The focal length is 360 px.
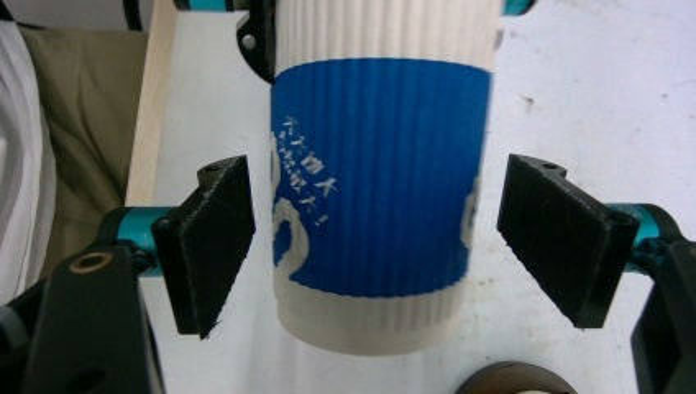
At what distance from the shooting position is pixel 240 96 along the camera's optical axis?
0.219 metres

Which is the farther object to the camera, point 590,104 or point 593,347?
point 590,104

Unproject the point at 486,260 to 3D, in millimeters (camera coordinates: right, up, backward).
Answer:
(92, -42, -236)

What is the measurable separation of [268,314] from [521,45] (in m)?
0.284

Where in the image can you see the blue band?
(383,189)

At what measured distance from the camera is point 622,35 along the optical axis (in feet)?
1.089

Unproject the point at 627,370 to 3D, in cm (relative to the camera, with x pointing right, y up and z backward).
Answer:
(19.4, -12.0, -24.5)

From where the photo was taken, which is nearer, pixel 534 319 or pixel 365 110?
pixel 365 110

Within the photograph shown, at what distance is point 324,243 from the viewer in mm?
83

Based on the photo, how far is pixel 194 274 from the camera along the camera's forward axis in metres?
0.072

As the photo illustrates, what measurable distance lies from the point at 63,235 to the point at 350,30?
0.269 m

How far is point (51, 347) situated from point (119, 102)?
0.954ft

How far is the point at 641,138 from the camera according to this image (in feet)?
0.999

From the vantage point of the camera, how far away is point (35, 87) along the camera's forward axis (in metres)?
0.251

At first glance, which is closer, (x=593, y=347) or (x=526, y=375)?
(x=526, y=375)

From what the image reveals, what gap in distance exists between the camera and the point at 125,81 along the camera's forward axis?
0.289 metres

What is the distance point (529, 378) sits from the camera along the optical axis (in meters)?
0.213

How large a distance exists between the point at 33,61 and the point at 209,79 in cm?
16.7
